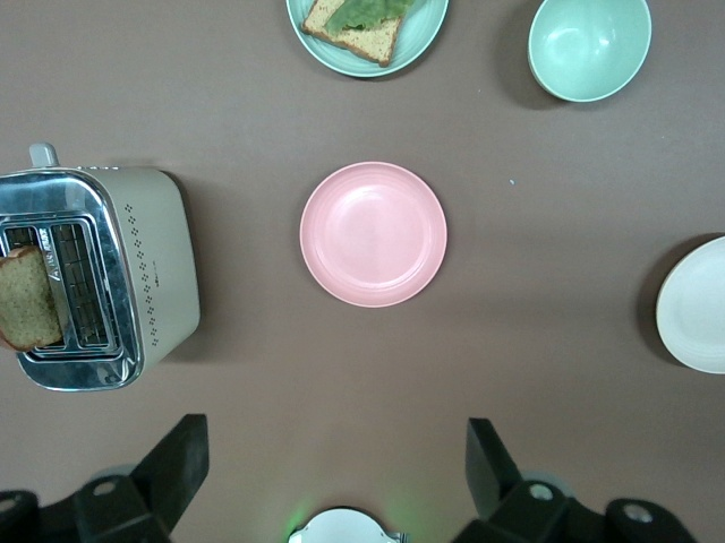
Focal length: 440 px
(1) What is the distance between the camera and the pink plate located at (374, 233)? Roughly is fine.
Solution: Close to 614 mm.
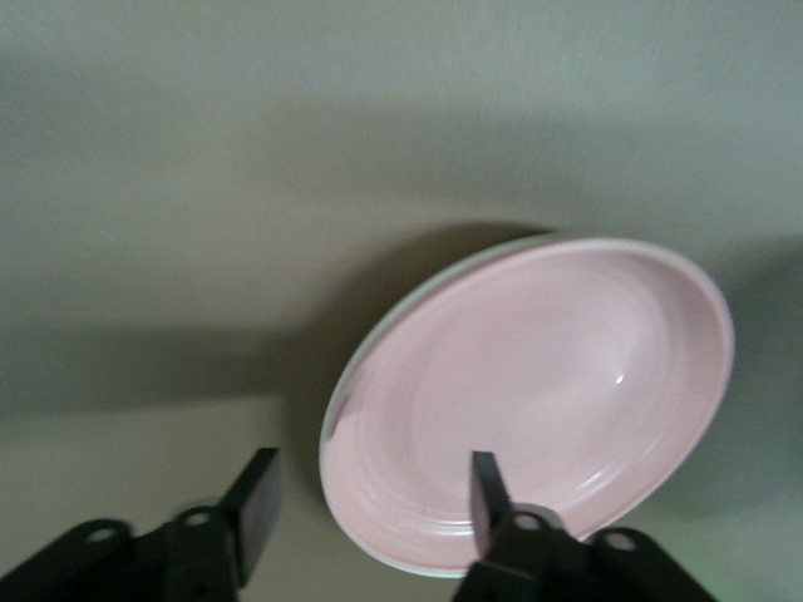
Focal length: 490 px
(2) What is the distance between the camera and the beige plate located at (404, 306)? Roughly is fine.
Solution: Close to 185 mm.
